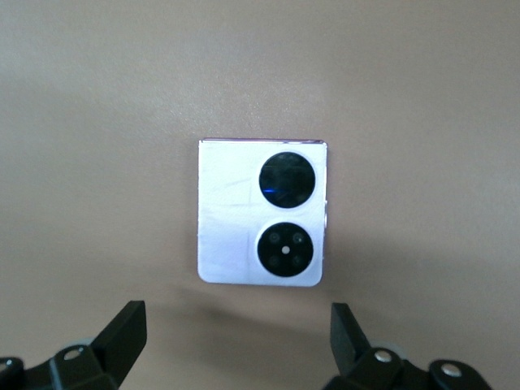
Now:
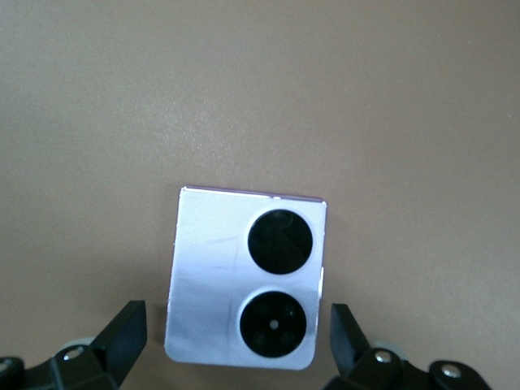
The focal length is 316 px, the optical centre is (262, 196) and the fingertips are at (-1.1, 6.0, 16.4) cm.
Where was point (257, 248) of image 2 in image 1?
[267, 187]
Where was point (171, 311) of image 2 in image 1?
[201, 243]
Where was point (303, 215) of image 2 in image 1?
[305, 156]
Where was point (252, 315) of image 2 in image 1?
[267, 243]
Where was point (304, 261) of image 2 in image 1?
[308, 195]
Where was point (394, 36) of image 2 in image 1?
out of view
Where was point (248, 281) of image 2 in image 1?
[261, 215]
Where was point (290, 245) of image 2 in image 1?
[296, 183]
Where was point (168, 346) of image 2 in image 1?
[201, 271]
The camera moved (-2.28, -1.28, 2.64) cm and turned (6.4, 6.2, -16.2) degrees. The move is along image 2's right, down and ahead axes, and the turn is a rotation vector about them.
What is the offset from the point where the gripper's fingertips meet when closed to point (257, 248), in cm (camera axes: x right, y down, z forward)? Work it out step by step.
Match in image 1: (267, 187)
Lens distortion: small
With the camera's turn undone = (267, 187) rotated by (-6.4, -6.2, 16.2) degrees = (230, 219)
Disparity in y = 219 - 248 = -29 px
Pixels from centre = 219 - 196 = 23 px
Depth = (focal length * move down - pixels from centre * move ahead) / disparity = (316 * (-1.28) - 23 * 2.64) / (-29) = (-404.48 - 60.72) / (-29) = -465.2 / (-29) = 16.0 cm
Right of the camera = (x - centre x) * depth / focal length = (257 - 262) * 16.0 / 316 = -0.3 cm
Down from the camera = (y - centre y) * depth / focal length = (248 - 196) * 16.0 / 316 = 2.6 cm
From the fingertips = (right, down, depth) - fingertips = (-0.3, 2.6, 16.0) - (-1.1, 6.0, 16.4) = (0.8, -3.4, -0.4) cm
Between the fingers? no
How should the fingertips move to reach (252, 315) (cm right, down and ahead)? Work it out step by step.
Match in image 1: (267, 243)
Lens distortion: small
With the camera's turn undone = (267, 243) rotated by (-6.4, -6.2, 16.2) degrees = (214, 274)
Disparity in y = 274 - 315 = -41 px
Pixels from centre = 274 - 196 = 78 px
Depth = (focal length * move down - pixels from centre * move ahead) / disparity = (316 * (-1.28) - 78 * 2.64) / (-41) = (-404.48 - 205.92) / (-41) = -610.4 / (-41) = 14.9 cm
Right of the camera = (x - centre x) * depth / focal length = (252 - 262) * 14.9 / 316 = -0.5 cm
Down from the camera = (y - centre y) * depth / focal length = (315 - 196) * 14.9 / 316 = 5.6 cm
From the fingertips = (right, down, depth) - fingertips = (-0.5, 5.6, 14.9) - (-1.1, 6.0, 16.4) = (0.6, -0.4, -1.5) cm
Between the fingers? yes
